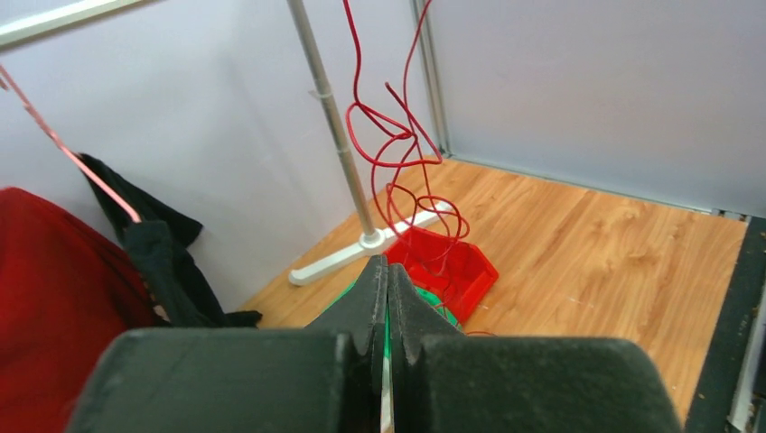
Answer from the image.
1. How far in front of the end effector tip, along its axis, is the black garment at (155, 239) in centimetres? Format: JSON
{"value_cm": 10.8}
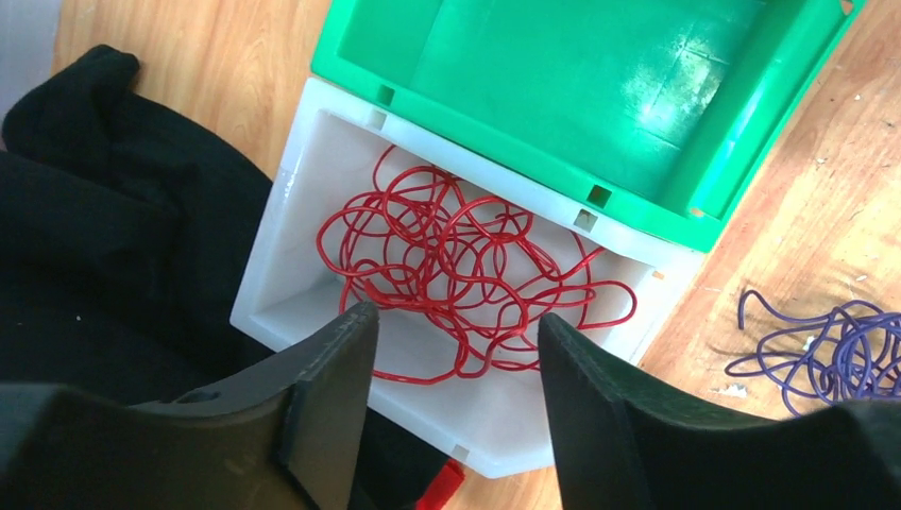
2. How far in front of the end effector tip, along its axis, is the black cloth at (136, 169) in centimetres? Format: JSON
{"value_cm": 14.0}
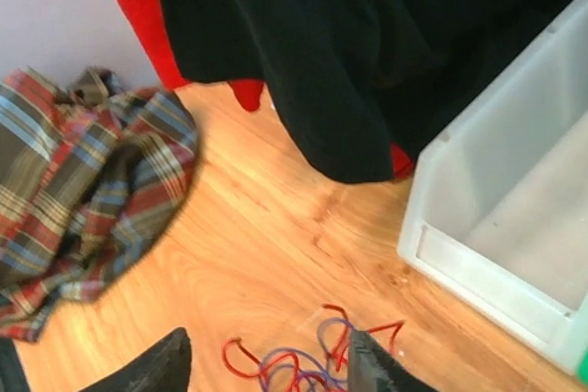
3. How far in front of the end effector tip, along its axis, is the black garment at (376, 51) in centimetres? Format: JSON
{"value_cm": 16.1}
